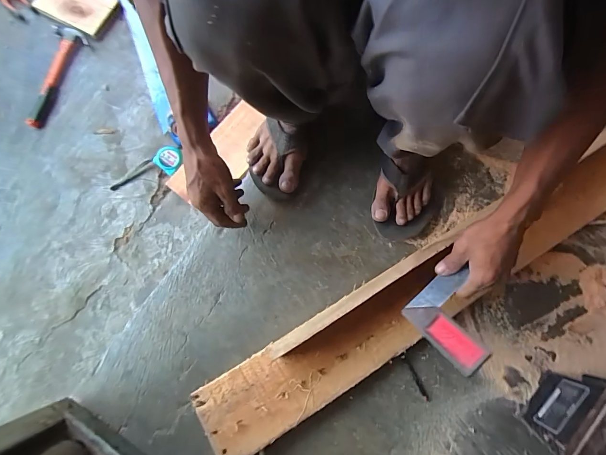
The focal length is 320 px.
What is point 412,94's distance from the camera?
200 millimetres

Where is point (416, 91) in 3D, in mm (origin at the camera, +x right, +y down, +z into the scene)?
(72, -85, 195)

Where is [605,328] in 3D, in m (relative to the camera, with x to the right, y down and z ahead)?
(0.520, 0.173, 0.510)

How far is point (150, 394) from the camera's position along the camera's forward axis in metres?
0.53

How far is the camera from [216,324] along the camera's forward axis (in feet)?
1.80

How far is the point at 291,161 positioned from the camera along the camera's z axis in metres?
0.57

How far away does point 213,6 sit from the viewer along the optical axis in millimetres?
199

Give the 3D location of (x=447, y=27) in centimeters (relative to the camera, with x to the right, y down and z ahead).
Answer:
(7.8, -10.6, 16.6)

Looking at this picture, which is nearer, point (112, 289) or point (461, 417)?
point (461, 417)

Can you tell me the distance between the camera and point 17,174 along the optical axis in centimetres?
79.1

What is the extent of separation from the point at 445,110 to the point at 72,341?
77.7 cm

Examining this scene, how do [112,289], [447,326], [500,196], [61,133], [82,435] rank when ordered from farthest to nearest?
[61,133]
[112,289]
[500,196]
[82,435]
[447,326]

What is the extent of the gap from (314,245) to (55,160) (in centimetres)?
64.8

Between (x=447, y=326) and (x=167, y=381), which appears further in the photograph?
(x=167, y=381)

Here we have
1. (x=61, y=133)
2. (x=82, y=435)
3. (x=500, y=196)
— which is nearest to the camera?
(x=82, y=435)

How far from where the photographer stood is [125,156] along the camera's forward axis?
2.542 ft

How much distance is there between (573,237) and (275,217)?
54.0 cm

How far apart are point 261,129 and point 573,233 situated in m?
0.59

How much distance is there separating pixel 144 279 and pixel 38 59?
25.13 inches

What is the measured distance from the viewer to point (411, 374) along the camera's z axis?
0.52 metres

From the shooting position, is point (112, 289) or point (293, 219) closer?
point (293, 219)

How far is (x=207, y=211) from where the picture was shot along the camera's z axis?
0.49 metres

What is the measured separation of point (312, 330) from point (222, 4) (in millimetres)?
383
